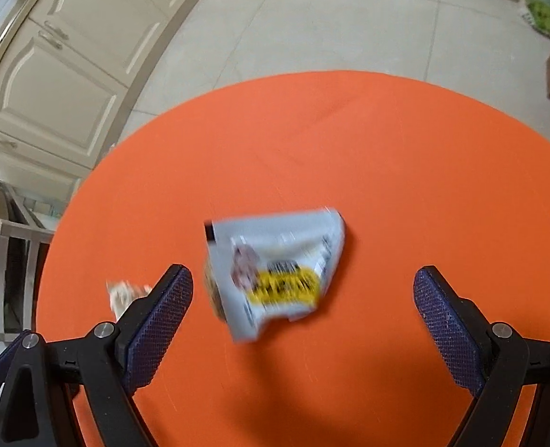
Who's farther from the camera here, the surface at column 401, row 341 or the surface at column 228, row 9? the surface at column 228, row 9
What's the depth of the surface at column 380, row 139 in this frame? 13 cm
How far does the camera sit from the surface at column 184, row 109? 18 cm
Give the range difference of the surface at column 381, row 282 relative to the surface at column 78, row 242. -9 cm
